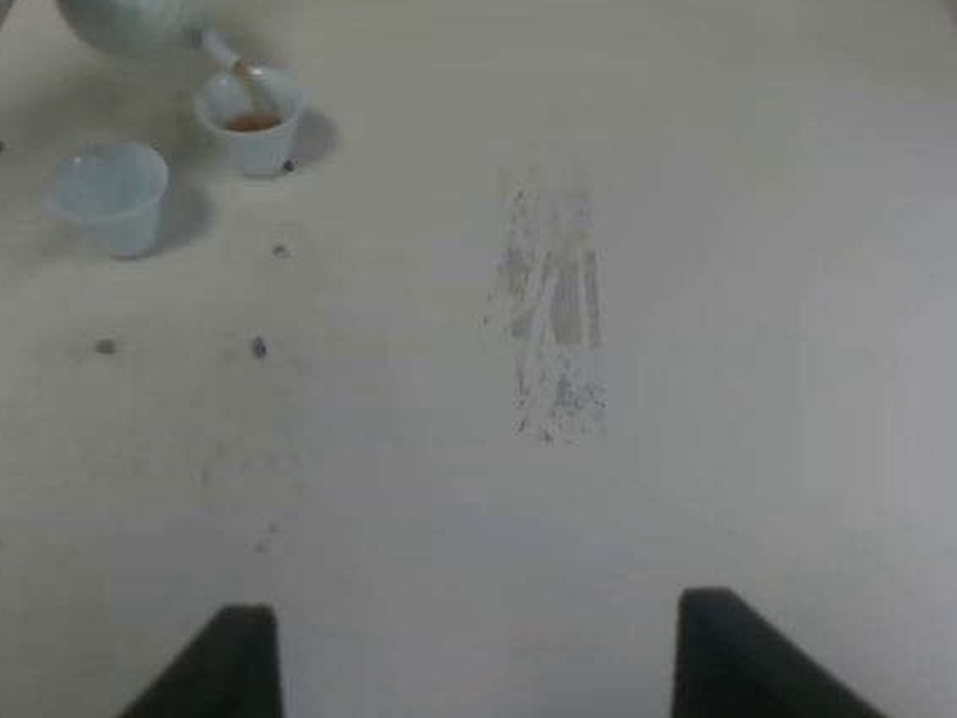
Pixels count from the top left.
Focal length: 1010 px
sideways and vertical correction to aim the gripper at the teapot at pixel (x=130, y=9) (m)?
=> 0.141 m to the left and 0.056 m up, roughly.
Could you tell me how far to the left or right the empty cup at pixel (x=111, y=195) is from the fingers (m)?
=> Best guess: 0.161 m to the left.
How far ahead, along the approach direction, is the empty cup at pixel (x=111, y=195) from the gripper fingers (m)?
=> Around 0.407 m forward.
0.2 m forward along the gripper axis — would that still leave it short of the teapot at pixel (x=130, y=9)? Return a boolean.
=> true
